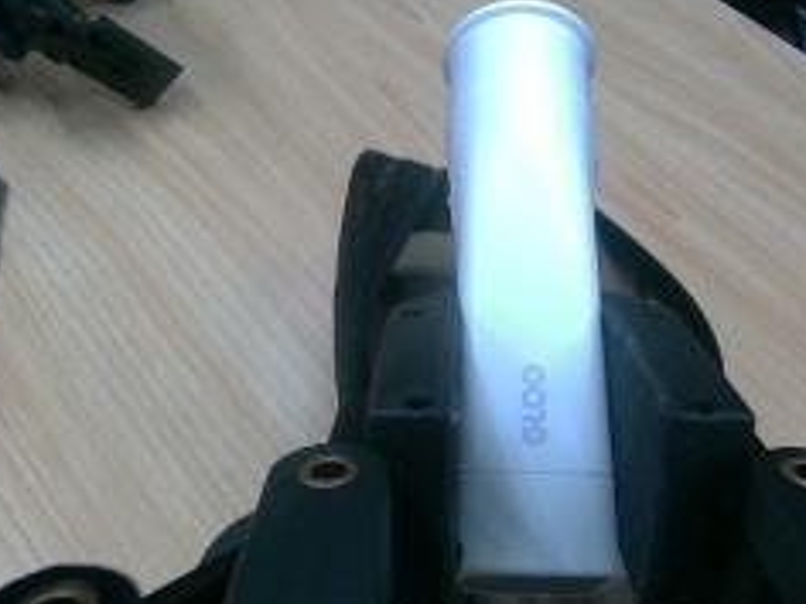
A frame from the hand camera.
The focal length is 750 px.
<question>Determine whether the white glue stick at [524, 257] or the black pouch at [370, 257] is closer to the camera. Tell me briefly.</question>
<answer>Closer: the white glue stick</answer>
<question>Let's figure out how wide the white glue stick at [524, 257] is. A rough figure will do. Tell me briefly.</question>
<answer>Just about 2 centimeters.</answer>
